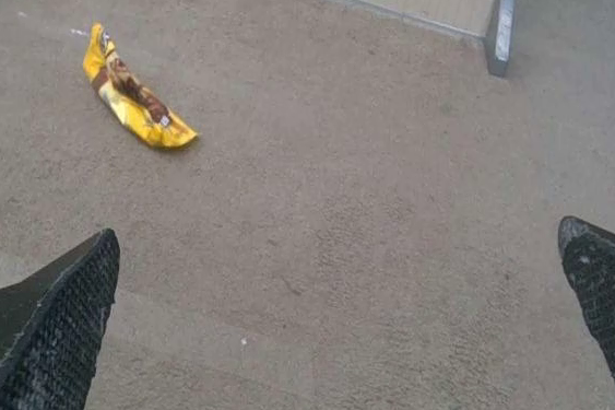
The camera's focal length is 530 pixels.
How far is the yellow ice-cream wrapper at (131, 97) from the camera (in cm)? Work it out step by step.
Actual size ≈ 19.1 cm
Edge pixels: (88, 48), (175, 147)
Apparent size = √((175 − 88)² + (147 − 48)²) = 132 px
Depth = focal length × actual size / apparent size = 530 × 19.1 / 132 = 76.7 cm
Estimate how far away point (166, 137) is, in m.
0.713
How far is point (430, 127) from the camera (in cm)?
88.4
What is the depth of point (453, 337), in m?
0.583
